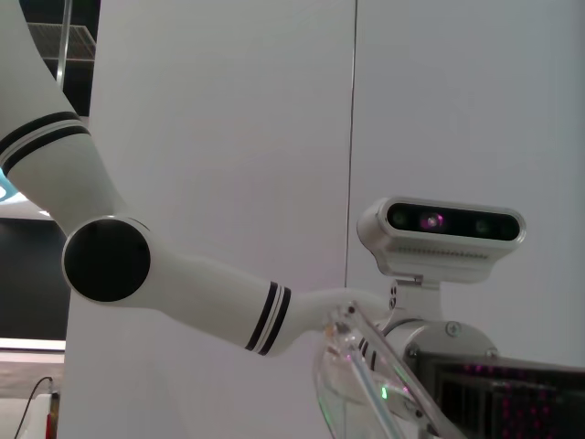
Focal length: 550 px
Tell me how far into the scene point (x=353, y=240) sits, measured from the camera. About 734 mm
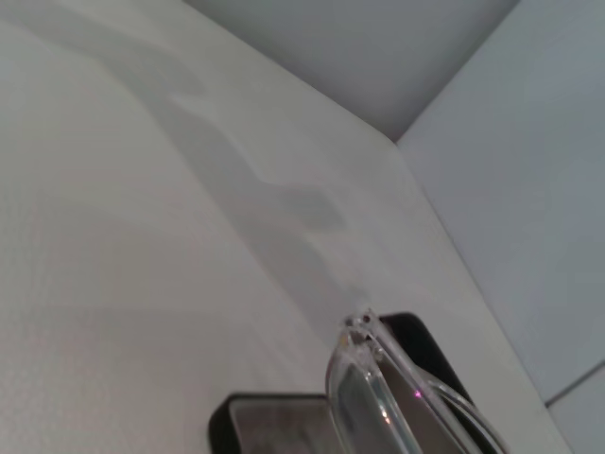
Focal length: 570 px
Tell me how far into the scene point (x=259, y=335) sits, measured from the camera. About 271 mm
